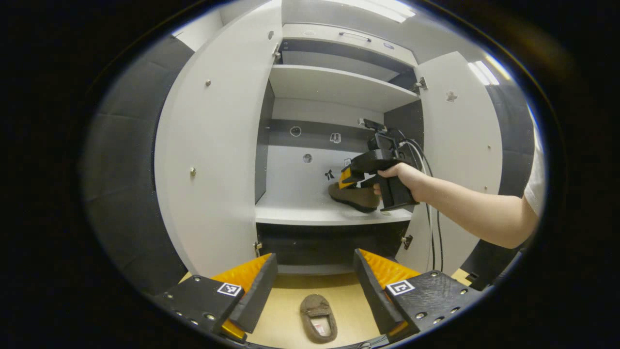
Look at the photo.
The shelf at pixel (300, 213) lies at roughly 15.6 in from the camera.
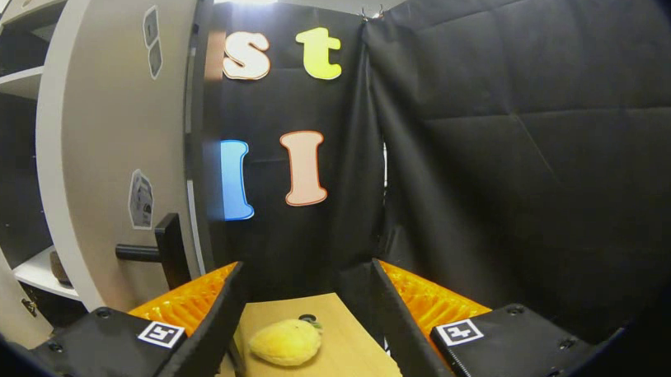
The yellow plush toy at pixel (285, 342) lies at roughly 20.3 in from the camera.
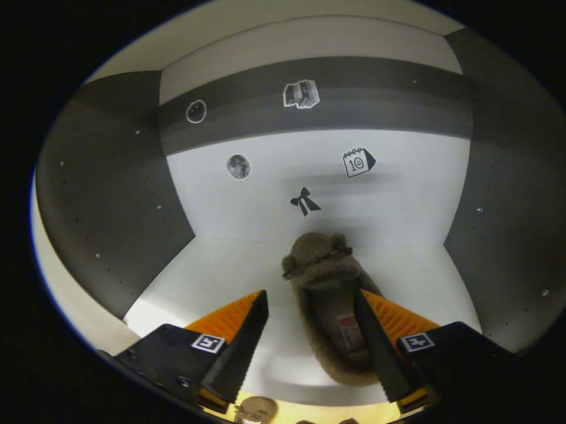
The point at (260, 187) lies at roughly 11.1 in from the camera.
